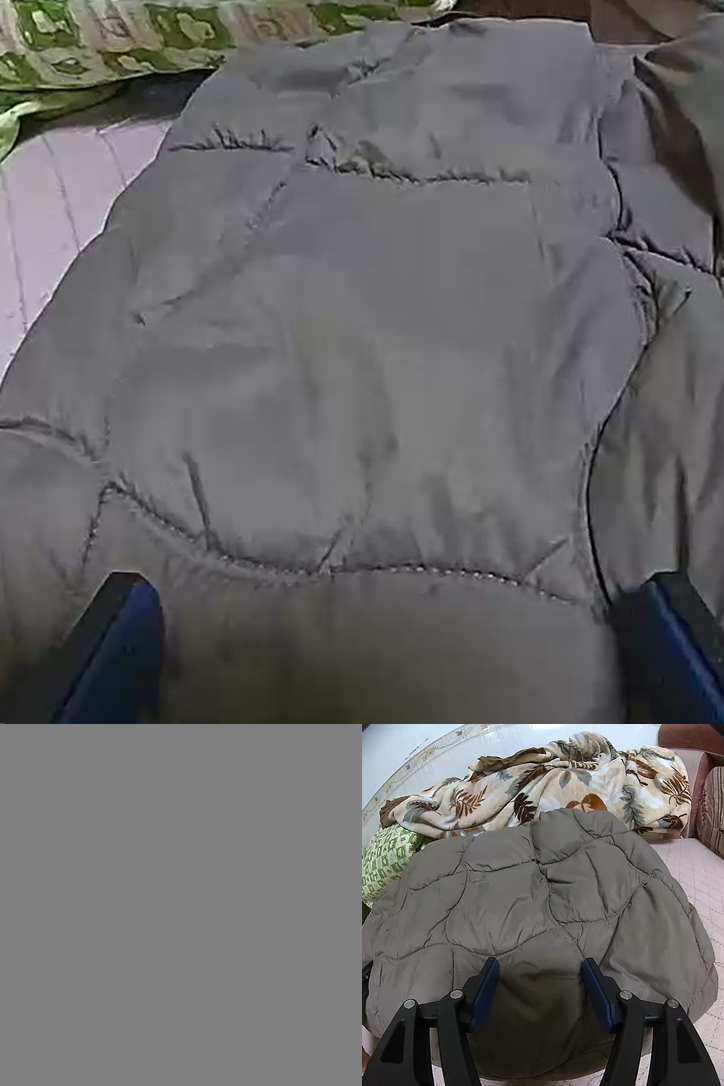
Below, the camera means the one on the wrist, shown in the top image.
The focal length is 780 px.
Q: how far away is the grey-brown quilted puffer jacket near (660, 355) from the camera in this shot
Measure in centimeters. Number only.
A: 13.9
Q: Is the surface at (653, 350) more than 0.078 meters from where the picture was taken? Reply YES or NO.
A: YES
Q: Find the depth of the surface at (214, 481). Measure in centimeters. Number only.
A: 13.0
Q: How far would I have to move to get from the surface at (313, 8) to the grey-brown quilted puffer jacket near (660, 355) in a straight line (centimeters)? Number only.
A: 30.3
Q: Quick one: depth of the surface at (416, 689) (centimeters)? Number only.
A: 10.2
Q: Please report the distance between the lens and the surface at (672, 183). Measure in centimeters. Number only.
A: 18.0
